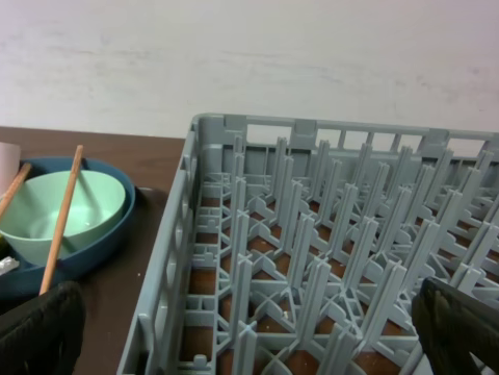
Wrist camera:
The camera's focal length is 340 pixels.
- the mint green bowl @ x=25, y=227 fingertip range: 0.335 m
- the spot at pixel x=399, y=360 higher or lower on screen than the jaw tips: lower
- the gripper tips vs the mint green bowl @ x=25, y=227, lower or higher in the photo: lower
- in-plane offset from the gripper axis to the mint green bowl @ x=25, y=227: 0.225 m left, 0.110 m down
